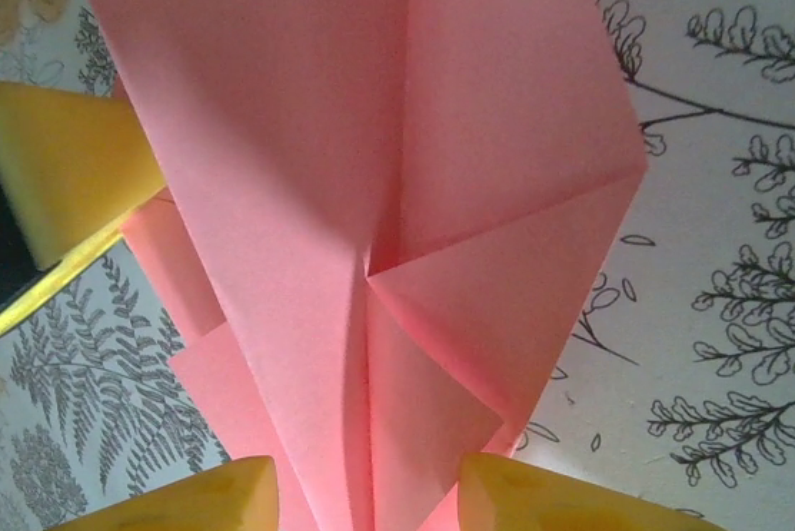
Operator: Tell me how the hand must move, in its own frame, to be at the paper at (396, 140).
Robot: Right by 0.5 centimeters, up by 5.0 centimeters, forward by 3.1 centimeters
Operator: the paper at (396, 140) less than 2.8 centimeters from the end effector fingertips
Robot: No
